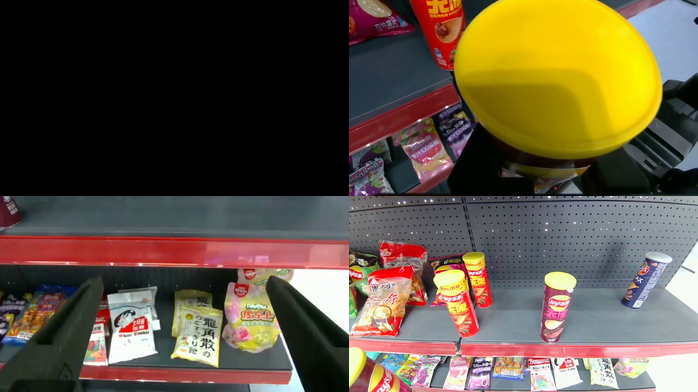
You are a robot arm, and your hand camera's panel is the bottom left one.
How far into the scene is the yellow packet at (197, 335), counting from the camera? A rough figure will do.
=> 642 mm
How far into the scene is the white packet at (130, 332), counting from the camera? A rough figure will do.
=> 634 mm
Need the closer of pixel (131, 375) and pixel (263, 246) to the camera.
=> pixel (263, 246)
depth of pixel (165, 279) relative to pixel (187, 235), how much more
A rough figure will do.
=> 479 mm
